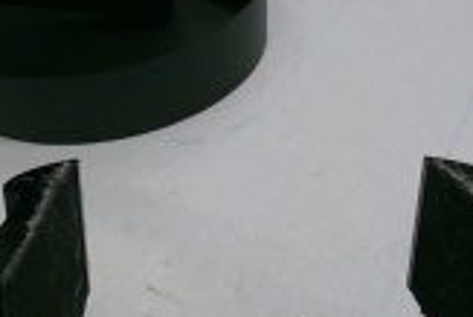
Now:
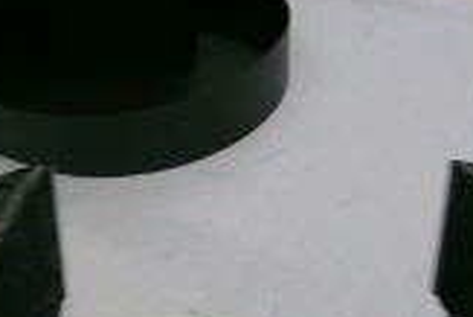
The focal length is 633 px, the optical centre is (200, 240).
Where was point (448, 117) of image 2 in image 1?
[433, 83]
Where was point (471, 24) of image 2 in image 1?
out of view
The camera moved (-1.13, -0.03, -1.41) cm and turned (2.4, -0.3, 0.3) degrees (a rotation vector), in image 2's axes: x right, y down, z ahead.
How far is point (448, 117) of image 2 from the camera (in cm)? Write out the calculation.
In image 1: (433, 83)
Lens distortion: small
With the camera's turn undone = (433, 83) rotated by (-2.4, 0.3, -0.3) degrees = (434, 109)
Shift in x = 434 - 448 = -14 px
Pixels from centre = 434 - 200 = 234 px
Depth = (focal length * move right - pixels from centre * move ahead) / shift = (633 * (-1.13) - 234 * (-1.41)) / (-14) = (-715.29 - (-329.94)) / (-14) = -385.35 / (-14) = 27.5 cm
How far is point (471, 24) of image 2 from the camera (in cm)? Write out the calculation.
In image 1: out of view, so can't triangulate
Depth: about 32.5 cm
